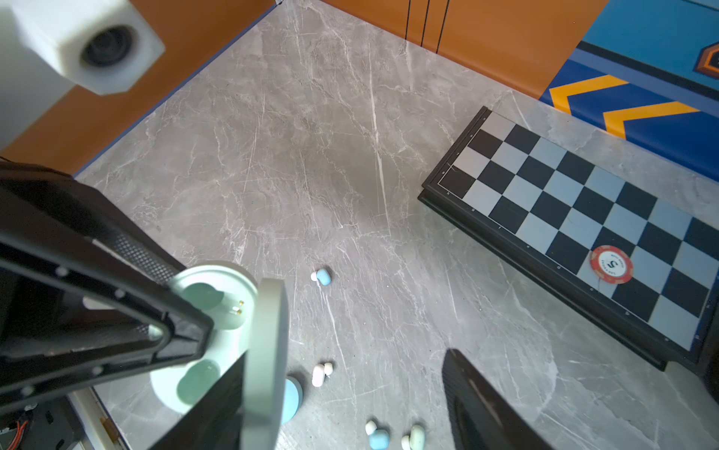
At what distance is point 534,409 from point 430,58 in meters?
0.51

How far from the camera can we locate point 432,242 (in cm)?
34.5

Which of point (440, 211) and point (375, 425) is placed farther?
point (440, 211)

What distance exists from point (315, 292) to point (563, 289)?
0.980ft

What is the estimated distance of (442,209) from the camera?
351mm

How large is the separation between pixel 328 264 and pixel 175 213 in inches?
10.30

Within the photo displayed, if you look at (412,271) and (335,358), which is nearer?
(335,358)

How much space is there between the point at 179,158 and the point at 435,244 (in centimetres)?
44.2

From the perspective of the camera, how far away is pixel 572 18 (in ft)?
1.12

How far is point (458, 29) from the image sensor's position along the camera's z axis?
1.451ft

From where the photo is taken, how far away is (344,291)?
33.2 centimetres

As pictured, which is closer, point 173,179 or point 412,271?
point 412,271

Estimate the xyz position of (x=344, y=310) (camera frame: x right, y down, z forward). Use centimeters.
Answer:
(-0.9, 11.2, 32.4)

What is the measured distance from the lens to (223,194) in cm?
40.3

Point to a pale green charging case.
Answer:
(210, 296)

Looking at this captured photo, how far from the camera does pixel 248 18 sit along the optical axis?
594mm

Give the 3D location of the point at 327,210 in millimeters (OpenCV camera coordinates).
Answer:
(-37, -10, 377)

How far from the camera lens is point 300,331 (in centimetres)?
32.0
